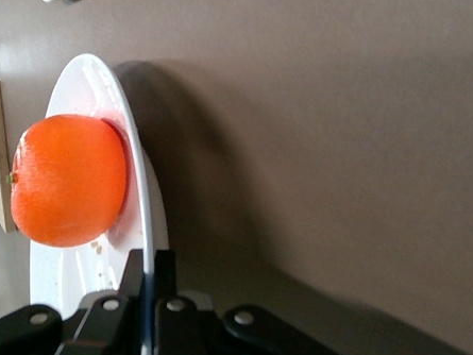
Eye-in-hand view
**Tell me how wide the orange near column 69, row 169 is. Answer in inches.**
2.2 inches.

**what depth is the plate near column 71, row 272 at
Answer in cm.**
28.6 centimetres.

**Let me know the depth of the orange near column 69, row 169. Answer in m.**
0.187 metres.

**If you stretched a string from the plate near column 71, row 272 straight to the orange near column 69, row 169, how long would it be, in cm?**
13.1 centimetres.

